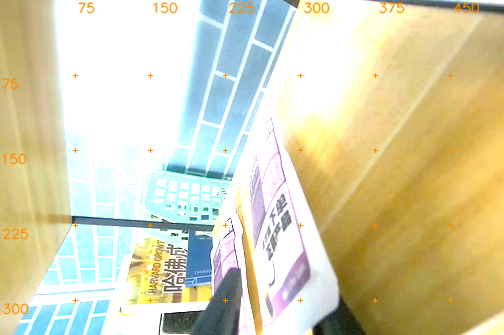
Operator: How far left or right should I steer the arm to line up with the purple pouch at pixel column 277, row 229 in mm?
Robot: 3 mm right.
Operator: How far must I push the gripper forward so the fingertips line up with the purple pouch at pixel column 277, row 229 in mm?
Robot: 10 mm.
